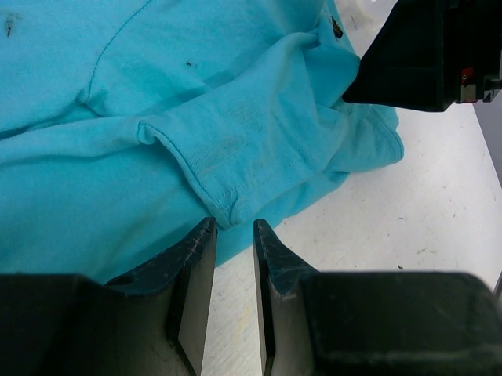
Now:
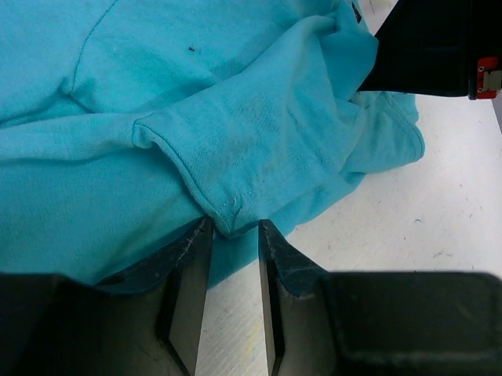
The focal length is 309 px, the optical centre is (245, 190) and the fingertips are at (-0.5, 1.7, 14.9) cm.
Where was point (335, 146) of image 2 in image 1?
[317, 147]
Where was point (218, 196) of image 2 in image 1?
[215, 189]
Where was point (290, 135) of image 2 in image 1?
[276, 136]
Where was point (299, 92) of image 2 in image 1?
[282, 98]
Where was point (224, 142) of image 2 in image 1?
[217, 140]
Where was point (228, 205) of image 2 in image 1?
[224, 197]
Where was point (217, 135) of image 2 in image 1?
[211, 133]
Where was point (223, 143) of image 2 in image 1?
[216, 141]
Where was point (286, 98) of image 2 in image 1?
[271, 103]
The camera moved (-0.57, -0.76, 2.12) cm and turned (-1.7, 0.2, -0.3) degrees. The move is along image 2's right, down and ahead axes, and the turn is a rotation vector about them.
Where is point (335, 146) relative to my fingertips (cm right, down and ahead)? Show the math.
Same point in image 1: (317, 147)
Lens distortion: small
With the camera's turn undone = (317, 147) rotated by (1.7, -0.2, 0.3) degrees = (316, 138)
Shift in x = 316 - 335 = -19 px
Pixels from centre = 316 - 245 = 71 px
Depth = (focal length * move right - pixels from centre * move ahead) / shift = (309 * (-0.57) - 71 * 2.12) / (-19) = (-176.13 - 150.52) / (-19) = -326.65 / (-19) = 17.2 cm
Right of the camera = (x - centre x) * depth / focal length = (335 - 245) * 17.2 / 309 = 5.0 cm
Down from the camera = (y - centre y) * depth / focal length = (146 - 190) * 17.2 / 309 = -2.4 cm
Offset = (right, down, depth) - fingertips = (5.0, -2.4, 17.2) - (-0.5, 1.7, 14.9) = (5.5, -4.1, 2.3) cm
Between the fingers? no
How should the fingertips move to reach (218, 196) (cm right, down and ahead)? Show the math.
Same point in image 1: (215, 189)
Lens distortion: small
With the camera's turn undone = (215, 189) rotated by (1.7, -0.2, 0.3) degrees = (214, 180)
Shift in y = 180 - 196 = -16 px
Pixels from centre = 180 - 190 = -10 px
Depth = (focal length * move down - pixels from centre * move ahead) / shift = (309 * (-0.76) - (-10) * 2.12) / (-16) = (-234.84 - (-21.2)) / (-16) = -213.64 / (-16) = 13.4 cm
Right of the camera = (x - centre x) * depth / focal length = (218 - 245) * 13.4 / 309 = -1.2 cm
Down from the camera = (y - centre y) * depth / focal length = (196 - 190) * 13.4 / 309 = 0.3 cm
Offset = (right, down, depth) - fingertips = (-1.2, 0.3, 13.4) - (-0.5, 1.7, 14.9) = (-0.7, -1.4, -1.5) cm
Between the fingers? no
